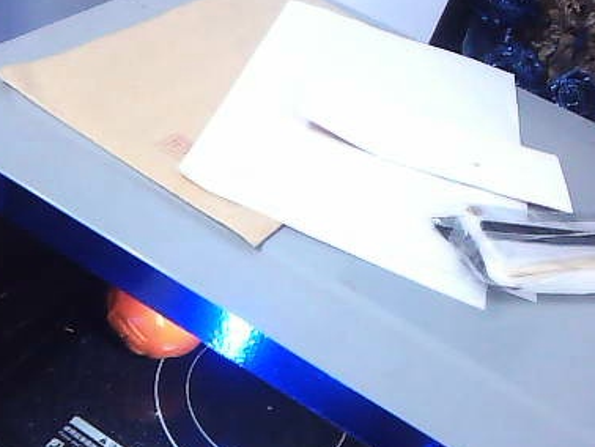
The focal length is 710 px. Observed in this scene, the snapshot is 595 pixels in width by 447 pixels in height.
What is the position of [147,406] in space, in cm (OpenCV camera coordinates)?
(-10.0, 12.2, 46.5)

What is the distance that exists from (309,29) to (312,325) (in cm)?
23.1

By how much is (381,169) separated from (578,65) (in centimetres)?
29.0

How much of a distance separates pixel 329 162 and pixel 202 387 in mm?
225

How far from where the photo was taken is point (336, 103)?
37.4cm

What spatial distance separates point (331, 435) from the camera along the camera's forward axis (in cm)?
49.0

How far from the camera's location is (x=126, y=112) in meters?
0.320

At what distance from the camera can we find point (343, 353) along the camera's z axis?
0.252m

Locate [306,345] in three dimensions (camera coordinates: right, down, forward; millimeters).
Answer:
(3, 43, 250)

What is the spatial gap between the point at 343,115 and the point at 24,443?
27.3cm

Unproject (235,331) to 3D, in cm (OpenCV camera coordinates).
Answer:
(-2.2, 3.9, 25.5)

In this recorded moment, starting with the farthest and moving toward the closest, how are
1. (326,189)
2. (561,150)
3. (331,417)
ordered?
(561,150)
(326,189)
(331,417)

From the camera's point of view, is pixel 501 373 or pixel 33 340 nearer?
pixel 501 373

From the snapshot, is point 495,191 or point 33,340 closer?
point 495,191

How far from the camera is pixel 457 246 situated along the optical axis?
0.308 metres

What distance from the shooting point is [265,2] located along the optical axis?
445mm

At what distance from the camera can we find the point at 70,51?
13.61 inches

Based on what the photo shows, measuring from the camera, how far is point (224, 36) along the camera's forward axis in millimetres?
398

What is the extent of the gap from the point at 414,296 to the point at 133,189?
0.120 metres

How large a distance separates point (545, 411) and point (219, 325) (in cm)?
12.0

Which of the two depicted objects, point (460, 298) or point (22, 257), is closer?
point (460, 298)

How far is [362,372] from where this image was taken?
0.248m

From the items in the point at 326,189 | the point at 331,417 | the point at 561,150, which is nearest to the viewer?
the point at 331,417
